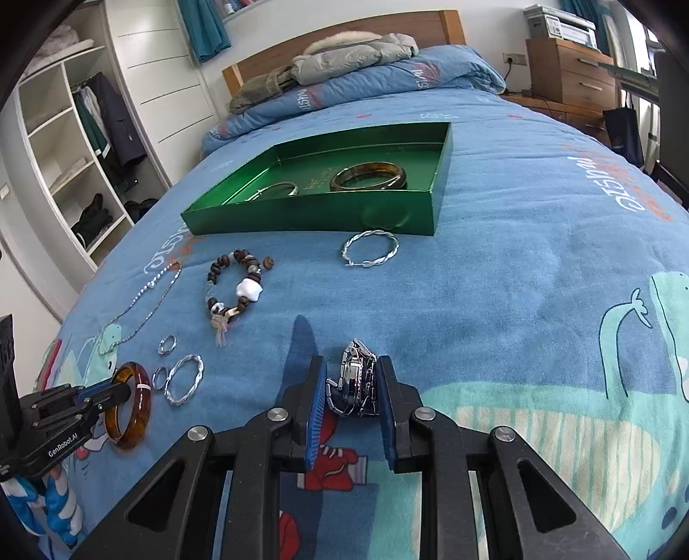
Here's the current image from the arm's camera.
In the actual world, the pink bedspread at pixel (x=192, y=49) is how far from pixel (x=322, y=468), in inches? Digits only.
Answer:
not in the image
Tell me how far into the scene pixel (x=489, y=417) sits, measured from the camera. Use inches. Digits only.
Answer:
3.6
